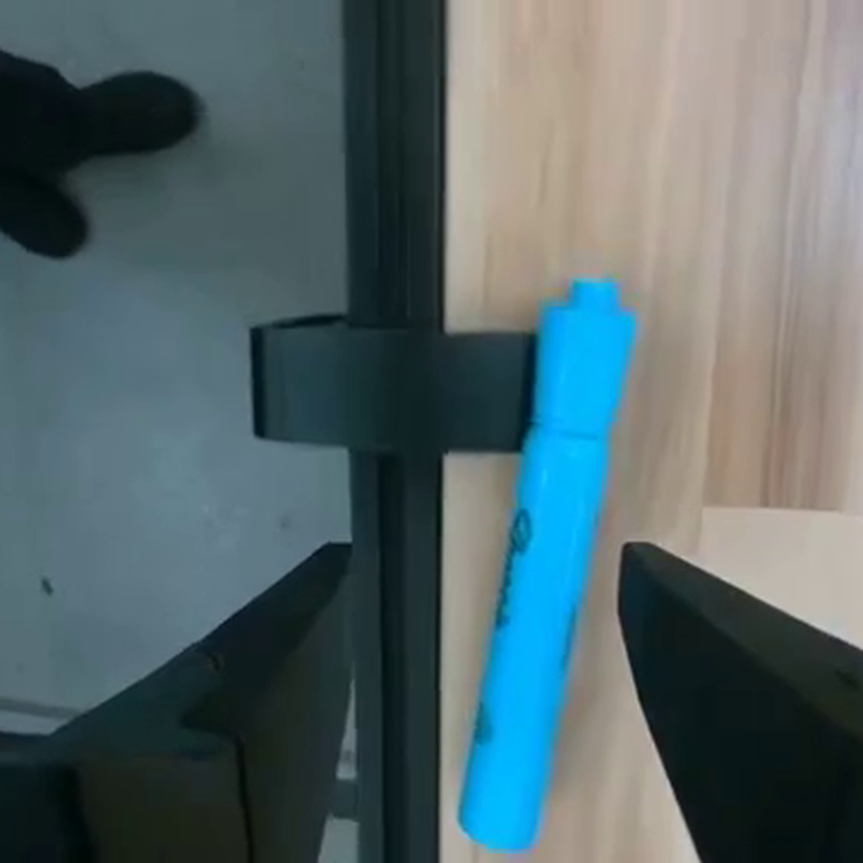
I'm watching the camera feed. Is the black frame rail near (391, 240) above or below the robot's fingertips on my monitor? In the image, the black frame rail near (391, 240) is above the robot's fingertips.
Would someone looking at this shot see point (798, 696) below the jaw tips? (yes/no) Yes.
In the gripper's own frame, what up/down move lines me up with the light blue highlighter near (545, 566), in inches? The gripper should go 0.8 in down.
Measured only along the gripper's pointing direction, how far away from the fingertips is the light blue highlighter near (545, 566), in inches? 1.4 in or so.
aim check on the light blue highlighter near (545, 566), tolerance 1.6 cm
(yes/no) No.
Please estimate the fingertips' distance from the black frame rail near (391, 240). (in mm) 76 mm, roughly.
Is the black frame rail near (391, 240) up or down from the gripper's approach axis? It's up in the gripper's frame.
